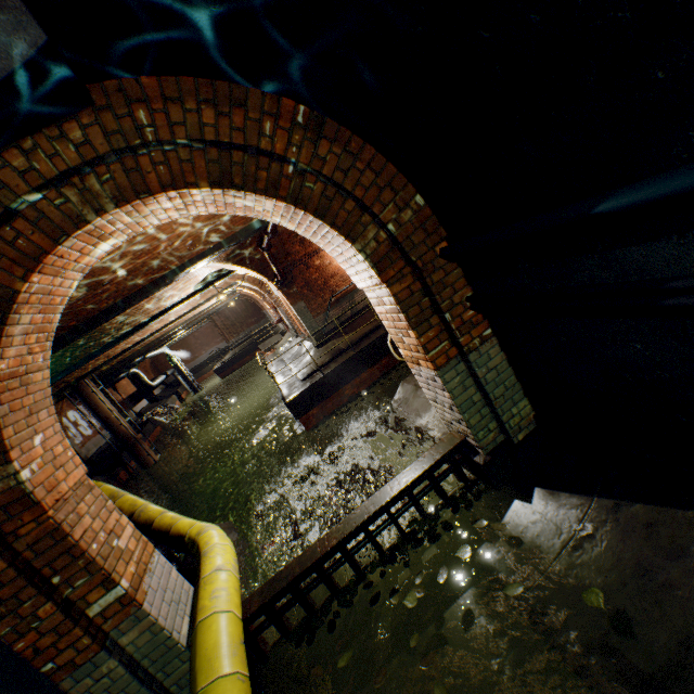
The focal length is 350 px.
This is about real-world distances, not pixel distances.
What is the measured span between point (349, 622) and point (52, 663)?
95.6 inches

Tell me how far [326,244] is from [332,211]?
1.70 feet

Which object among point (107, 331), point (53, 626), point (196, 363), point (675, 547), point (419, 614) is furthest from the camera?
point (196, 363)

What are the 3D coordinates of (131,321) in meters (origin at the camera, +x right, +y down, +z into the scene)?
(-6.79, -0.80, 10.95)

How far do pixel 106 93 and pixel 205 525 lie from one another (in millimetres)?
4652

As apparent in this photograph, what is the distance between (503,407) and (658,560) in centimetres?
149

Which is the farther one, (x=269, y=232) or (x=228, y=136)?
(x=269, y=232)

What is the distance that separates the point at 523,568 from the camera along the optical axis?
114 inches

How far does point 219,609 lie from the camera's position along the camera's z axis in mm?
3072

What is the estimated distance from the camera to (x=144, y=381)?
96.2 ft

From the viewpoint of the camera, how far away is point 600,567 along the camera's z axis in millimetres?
2570

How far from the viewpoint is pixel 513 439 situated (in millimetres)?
3520

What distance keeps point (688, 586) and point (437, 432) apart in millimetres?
2956

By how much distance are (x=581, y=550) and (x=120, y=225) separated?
14.7 feet

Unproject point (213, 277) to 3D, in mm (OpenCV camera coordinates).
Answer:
(-4553, -2378, 11797)

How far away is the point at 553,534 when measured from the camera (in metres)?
2.96

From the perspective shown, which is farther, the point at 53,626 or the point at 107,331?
the point at 107,331

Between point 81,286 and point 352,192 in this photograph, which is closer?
point 352,192

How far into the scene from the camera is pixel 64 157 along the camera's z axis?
89.0 inches

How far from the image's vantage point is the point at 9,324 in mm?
2406

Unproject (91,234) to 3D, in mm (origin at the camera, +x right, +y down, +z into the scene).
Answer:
(-1920, -844, 2609)

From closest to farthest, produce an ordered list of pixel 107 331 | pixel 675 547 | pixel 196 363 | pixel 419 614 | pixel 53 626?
pixel 675 547 → pixel 53 626 → pixel 419 614 → pixel 107 331 → pixel 196 363

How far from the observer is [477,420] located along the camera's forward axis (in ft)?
11.7
